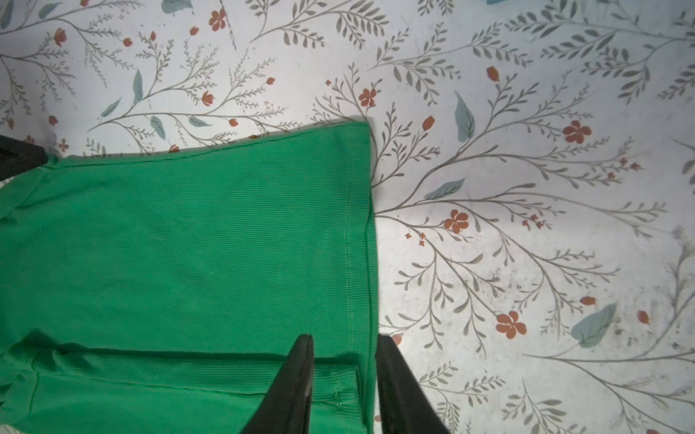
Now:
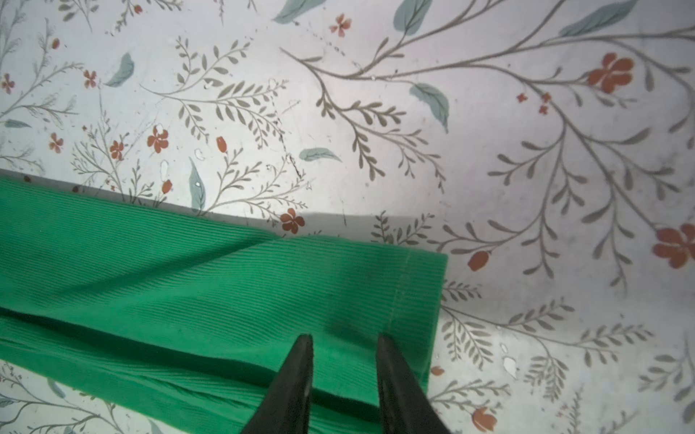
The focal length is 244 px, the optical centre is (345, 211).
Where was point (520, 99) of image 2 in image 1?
[407, 236]
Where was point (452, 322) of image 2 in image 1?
hidden
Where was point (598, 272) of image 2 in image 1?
[468, 344]
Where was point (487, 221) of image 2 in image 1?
[398, 314]
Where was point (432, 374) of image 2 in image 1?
[376, 421]
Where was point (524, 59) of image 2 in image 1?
[407, 212]
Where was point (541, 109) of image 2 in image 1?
[420, 242]
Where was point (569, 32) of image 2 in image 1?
[430, 197]
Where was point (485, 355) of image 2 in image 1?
hidden
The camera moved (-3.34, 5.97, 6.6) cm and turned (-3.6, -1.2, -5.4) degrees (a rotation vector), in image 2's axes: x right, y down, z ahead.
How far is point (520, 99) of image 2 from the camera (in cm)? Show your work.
Match in image 1: (407, 236)
Lens distortion: small
Corrected for the turn = (407, 236) rotated by (3.6, 1.2, 5.4) degrees = (410, 227)
Parallax in y = 227 - 99 = 128 px
Pixels from centre = 227 - 211 = 16 px
Depth = (focal length * move down - pixels from centre * move ahead) / parallax = (244 * 5.97 - 16 * 6.6) / 128 = (1456.68 - 105.6) / 128 = 1351.08 / 128 = 10.6 cm
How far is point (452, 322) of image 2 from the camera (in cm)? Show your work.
Match in image 1: hidden, so can't triangulate
Depth: about 12.8 cm
